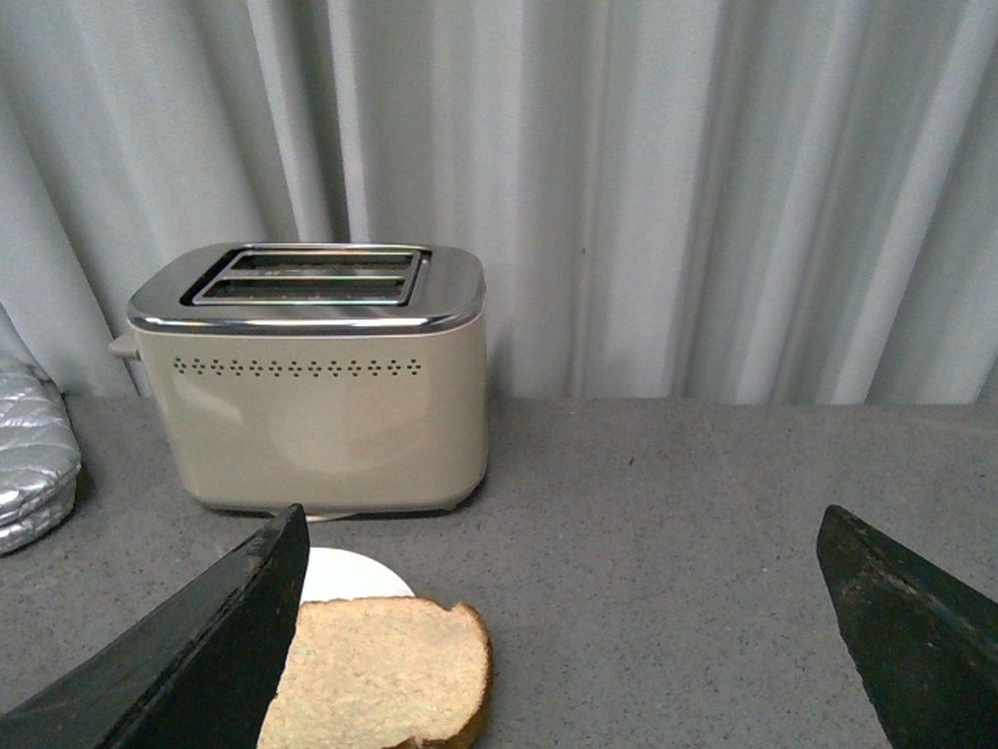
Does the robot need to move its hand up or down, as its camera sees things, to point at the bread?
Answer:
Down
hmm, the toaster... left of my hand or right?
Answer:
Left
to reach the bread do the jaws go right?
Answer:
No
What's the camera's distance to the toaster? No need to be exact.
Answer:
~420 millimetres
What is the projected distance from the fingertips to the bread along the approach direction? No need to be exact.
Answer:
~152 millimetres
